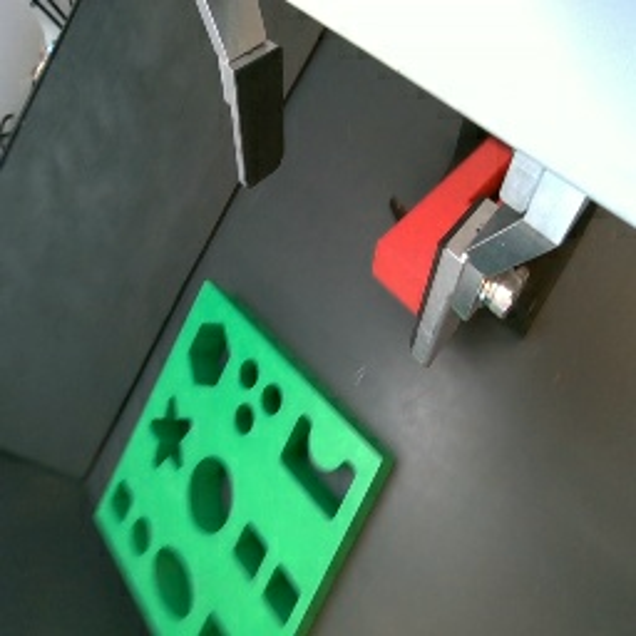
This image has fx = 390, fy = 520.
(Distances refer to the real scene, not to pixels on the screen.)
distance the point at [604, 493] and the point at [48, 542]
53.8 cm

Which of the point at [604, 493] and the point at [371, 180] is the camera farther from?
The point at [371, 180]

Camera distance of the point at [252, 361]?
38.0 cm

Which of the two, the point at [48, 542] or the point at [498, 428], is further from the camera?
The point at [48, 542]

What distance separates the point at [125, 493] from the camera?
42.9 cm

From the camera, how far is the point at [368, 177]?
40.7 cm

